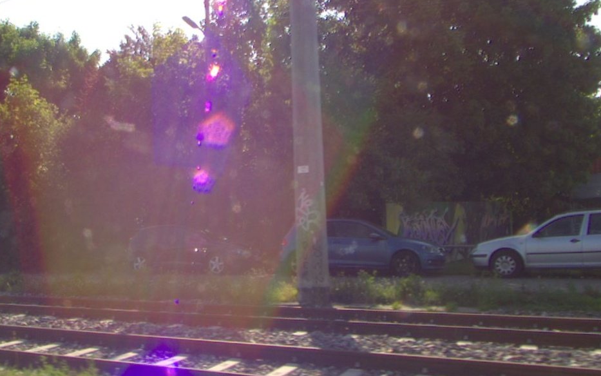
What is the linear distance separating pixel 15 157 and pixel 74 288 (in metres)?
12.4

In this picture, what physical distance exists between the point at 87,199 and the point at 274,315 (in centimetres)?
1391

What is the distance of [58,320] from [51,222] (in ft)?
49.2

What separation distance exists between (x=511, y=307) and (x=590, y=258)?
5646mm

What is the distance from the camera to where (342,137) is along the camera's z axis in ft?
64.4

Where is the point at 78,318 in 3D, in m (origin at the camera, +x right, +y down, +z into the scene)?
(-3.53, 2.01, 9.60)

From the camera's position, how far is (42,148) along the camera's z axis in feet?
74.0

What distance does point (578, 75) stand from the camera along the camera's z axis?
29068mm

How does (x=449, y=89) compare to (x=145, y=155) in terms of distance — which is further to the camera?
(x=449, y=89)

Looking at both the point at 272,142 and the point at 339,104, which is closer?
the point at 272,142

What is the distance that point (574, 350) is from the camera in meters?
7.40

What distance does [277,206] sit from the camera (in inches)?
745

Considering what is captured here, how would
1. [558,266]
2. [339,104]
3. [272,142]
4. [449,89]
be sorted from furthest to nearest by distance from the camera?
[449,89]
[339,104]
[272,142]
[558,266]

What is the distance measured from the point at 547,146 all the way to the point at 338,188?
16.1 m

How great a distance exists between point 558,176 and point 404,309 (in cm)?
2422

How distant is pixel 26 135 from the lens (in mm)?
23783

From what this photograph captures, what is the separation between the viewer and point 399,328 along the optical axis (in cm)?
796

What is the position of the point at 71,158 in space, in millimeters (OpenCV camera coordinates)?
(-8756, -1119, 23311)

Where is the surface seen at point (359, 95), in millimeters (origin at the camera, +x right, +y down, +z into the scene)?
(1849, -2921, 21819)

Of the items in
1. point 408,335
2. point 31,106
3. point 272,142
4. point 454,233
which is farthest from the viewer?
point 454,233

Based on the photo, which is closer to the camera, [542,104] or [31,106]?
[31,106]

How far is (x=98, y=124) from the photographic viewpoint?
23.8 metres

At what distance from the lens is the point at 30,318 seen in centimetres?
934
